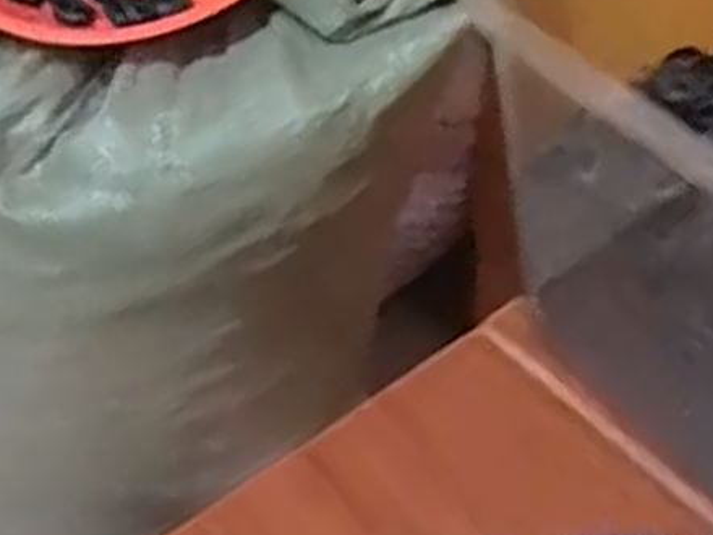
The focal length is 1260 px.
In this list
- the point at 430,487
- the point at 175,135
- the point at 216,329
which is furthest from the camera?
the point at 216,329

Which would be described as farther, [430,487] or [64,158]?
[64,158]

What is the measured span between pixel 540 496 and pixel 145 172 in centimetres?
25.5

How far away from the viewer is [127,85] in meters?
0.598

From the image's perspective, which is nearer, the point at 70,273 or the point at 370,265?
the point at 70,273

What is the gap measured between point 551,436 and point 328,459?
0.254 feet

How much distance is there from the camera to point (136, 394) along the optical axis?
66.1cm

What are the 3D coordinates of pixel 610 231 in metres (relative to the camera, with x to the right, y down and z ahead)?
(0.077, -0.011, 0.388)

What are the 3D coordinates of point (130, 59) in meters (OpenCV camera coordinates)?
(-0.109, -0.101, 0.602)

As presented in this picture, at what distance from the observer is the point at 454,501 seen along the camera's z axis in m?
0.428

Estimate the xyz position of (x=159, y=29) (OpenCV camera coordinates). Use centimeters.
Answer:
(-9.5, -11.5, 60.3)

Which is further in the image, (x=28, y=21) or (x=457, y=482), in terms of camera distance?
(x=28, y=21)

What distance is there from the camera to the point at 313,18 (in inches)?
24.16

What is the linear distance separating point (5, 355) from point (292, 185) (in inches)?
7.27

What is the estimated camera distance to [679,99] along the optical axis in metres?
0.414

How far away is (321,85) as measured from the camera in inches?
23.28

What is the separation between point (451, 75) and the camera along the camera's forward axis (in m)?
0.598

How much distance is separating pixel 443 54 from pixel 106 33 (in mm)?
165

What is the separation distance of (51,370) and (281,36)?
213 millimetres

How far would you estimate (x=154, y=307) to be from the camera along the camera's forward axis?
2.027ft

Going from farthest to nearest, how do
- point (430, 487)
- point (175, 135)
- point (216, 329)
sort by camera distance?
point (216, 329), point (175, 135), point (430, 487)

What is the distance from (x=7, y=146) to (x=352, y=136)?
164 millimetres

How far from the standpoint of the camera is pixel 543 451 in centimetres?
43.3
